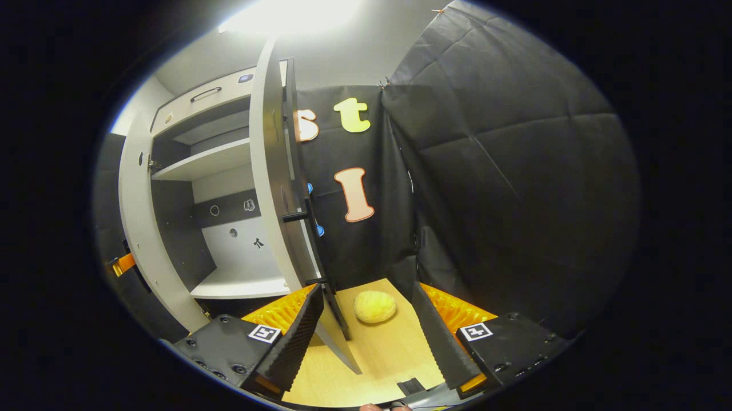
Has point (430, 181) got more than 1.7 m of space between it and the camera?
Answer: No
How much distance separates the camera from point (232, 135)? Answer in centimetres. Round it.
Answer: Depth: 42 cm.
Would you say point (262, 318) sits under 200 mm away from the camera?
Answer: Yes
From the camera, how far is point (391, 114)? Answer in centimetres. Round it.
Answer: The depth is 86 cm.
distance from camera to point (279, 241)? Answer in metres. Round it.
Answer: Roughly 0.15 m.
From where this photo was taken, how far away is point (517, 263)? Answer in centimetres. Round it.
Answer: The depth is 39 cm.
